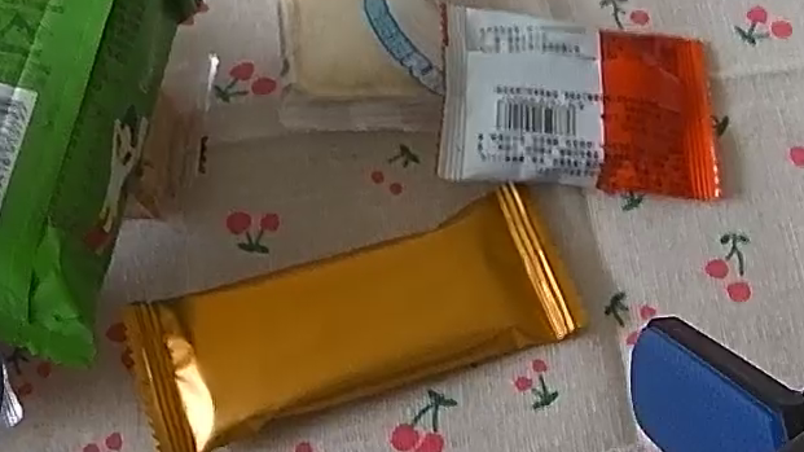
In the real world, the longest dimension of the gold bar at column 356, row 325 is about 10.5 centimetres.
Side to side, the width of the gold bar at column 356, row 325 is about 3.5 centimetres.
